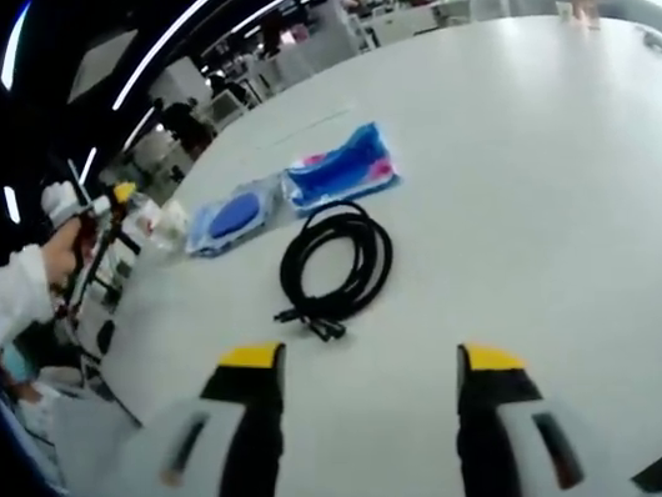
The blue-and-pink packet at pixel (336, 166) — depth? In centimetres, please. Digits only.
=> 29.7
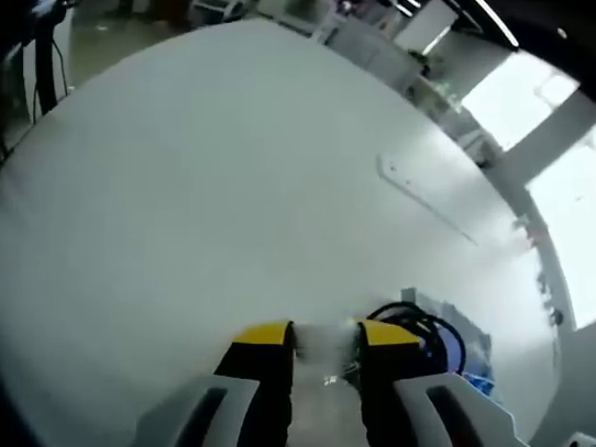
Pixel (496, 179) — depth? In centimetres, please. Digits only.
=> 209.8
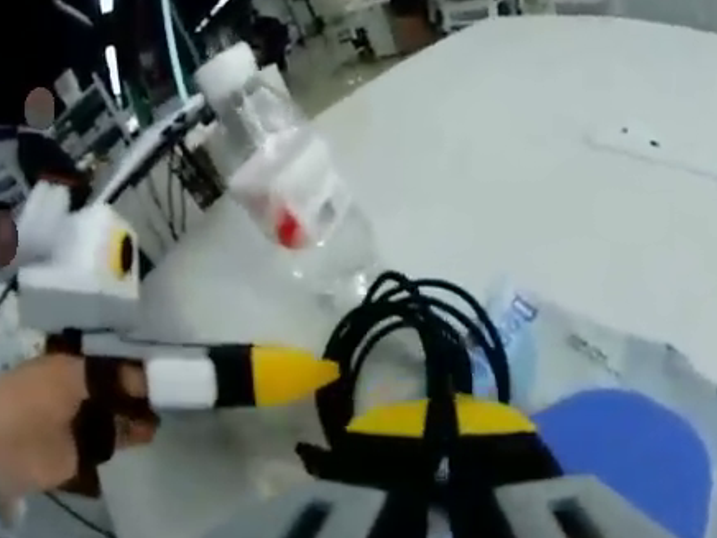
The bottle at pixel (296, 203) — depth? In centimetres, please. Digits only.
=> 17.9
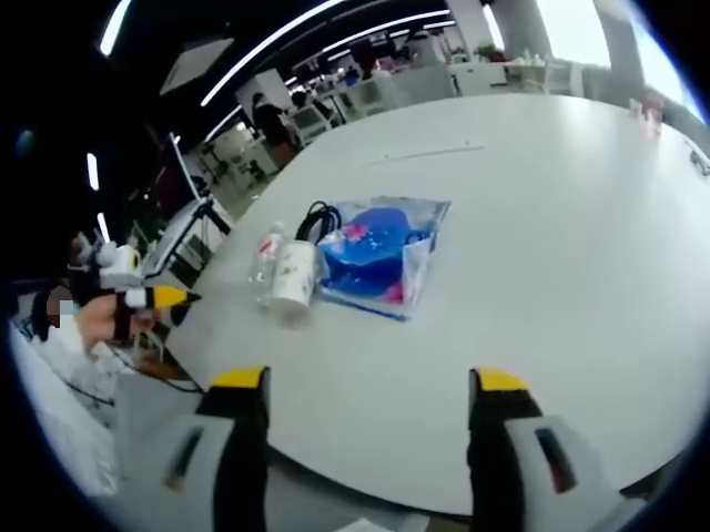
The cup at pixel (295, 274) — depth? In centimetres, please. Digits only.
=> 28.1
